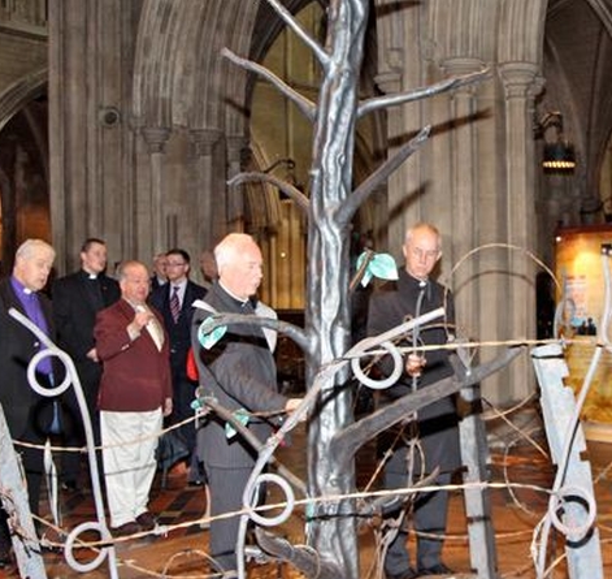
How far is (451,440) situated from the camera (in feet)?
11.2

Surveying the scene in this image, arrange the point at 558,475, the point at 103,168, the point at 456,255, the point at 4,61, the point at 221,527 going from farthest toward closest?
1. the point at 4,61
2. the point at 103,168
3. the point at 456,255
4. the point at 221,527
5. the point at 558,475

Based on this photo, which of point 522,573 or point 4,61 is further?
point 4,61

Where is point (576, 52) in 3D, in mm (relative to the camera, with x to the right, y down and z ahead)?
(4982, -4358, 16522)

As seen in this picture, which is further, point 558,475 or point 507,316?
point 507,316

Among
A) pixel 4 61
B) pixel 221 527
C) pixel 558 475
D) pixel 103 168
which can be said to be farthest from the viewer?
pixel 4 61

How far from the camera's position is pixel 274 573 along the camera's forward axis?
3497 millimetres

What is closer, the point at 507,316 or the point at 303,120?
the point at 507,316

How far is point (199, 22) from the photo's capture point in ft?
33.5

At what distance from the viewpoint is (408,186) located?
707 centimetres

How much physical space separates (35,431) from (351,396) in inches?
102

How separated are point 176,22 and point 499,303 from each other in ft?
17.4

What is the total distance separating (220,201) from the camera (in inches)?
411

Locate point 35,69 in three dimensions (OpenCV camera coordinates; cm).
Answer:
(-585, -476, 1982)

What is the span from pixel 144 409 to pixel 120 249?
19.7 ft

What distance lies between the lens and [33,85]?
19.9 m

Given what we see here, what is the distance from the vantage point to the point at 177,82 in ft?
33.5

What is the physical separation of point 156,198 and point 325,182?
27.9 feet

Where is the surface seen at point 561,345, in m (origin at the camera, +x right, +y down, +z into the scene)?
(0.52, 0.11, 1.79)

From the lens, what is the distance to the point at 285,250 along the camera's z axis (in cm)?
2138

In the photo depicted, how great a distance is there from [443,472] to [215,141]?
7574 mm

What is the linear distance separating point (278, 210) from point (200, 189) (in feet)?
36.3

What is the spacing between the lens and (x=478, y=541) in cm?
283
